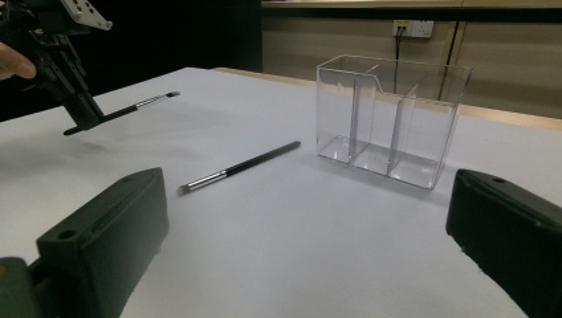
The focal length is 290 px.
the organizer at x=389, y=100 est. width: 0.126 meters.
